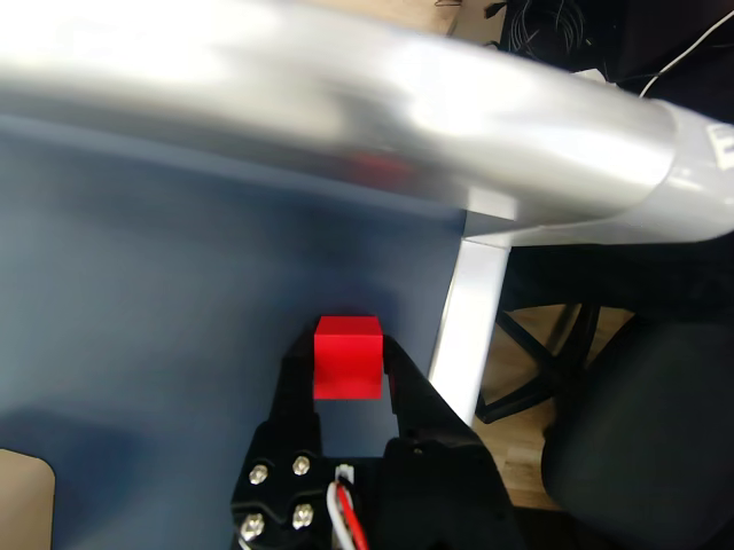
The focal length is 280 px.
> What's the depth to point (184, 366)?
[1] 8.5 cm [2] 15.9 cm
2
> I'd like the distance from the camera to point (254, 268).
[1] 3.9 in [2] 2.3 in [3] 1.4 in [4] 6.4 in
4
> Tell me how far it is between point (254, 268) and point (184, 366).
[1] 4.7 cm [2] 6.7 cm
2
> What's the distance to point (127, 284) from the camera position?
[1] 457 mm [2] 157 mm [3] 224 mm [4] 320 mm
2
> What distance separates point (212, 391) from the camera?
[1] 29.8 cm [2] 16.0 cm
2
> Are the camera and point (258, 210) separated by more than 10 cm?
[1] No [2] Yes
2
